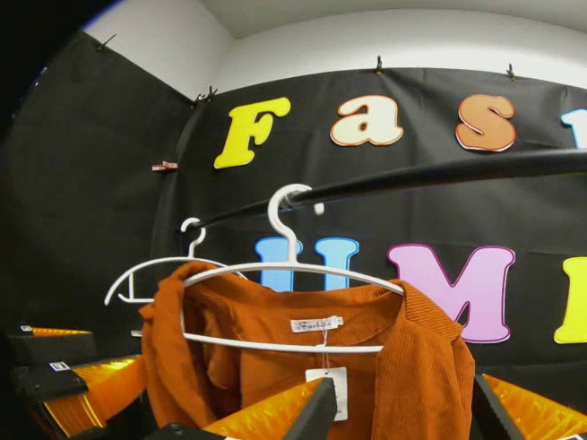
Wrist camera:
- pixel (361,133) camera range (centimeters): 87.7
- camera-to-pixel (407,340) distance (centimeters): 24.9
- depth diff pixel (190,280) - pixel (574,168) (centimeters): 20.3
